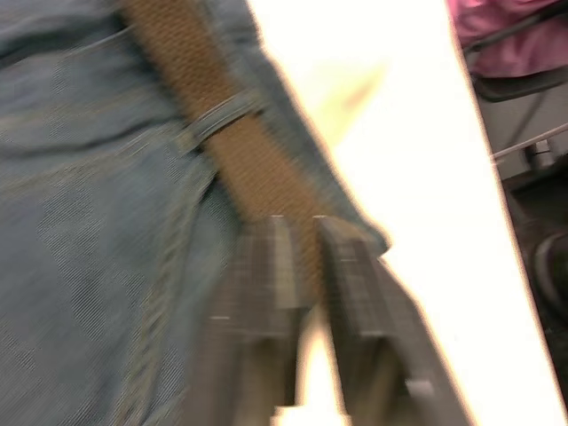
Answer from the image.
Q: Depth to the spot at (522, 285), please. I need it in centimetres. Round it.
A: 24 cm
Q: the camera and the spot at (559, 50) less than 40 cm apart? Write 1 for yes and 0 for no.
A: 0
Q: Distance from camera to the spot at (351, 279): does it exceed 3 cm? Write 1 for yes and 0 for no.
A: 1
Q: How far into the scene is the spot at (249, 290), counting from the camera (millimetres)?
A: 65 mm
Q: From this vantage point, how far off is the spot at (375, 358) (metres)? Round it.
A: 0.06 m
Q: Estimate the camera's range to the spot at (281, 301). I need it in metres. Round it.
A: 0.06 m
